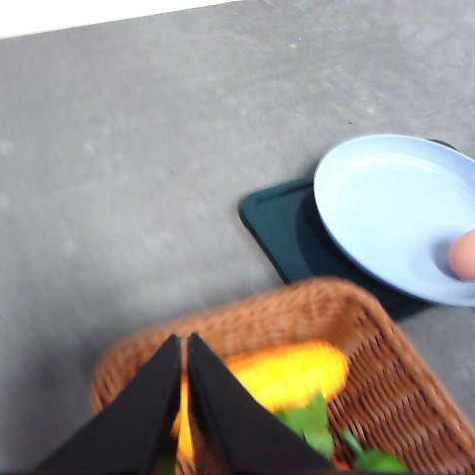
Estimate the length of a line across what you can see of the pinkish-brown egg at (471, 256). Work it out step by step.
Physical size ≈ 4.1 cm
Edges: (471, 232), (471, 279)
Size in the image = 279 - 232 = 47 px
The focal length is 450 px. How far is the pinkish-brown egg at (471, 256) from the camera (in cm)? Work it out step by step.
Depth = focal length · physical size / size in the image = 450 · 4.1 / 47 = 39.3 cm
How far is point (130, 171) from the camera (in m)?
0.453
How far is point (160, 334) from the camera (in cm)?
28.0
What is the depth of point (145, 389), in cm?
9.4
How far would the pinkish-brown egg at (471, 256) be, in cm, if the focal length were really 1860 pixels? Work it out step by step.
Depth = focal length · physical size / size in the image = 1860 · 4.1 / 47 = 162.3 cm
